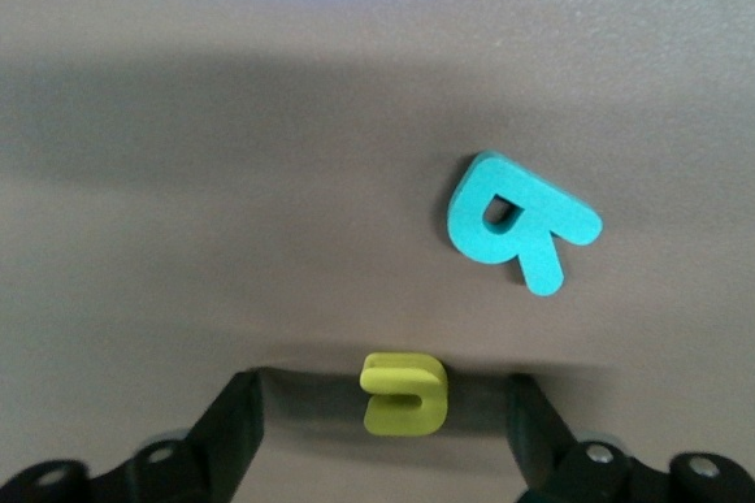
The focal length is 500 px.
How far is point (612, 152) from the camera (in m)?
0.121
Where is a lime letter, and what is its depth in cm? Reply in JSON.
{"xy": [406, 393], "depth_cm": 13.9}
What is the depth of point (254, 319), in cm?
14.3
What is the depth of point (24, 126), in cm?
12.9
